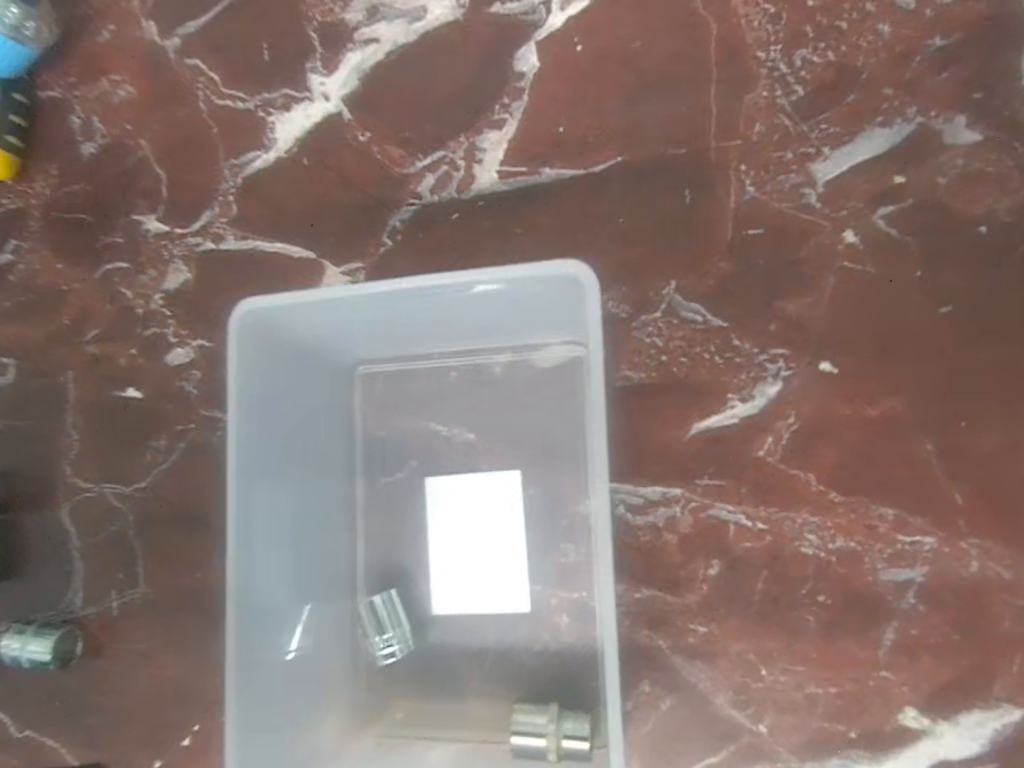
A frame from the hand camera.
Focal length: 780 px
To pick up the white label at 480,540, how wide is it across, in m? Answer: 0.035 m
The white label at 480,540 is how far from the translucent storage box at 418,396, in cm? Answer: 5.4 cm
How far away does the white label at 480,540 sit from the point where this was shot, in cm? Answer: 27.4 cm
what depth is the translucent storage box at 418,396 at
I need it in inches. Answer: 11.3 in
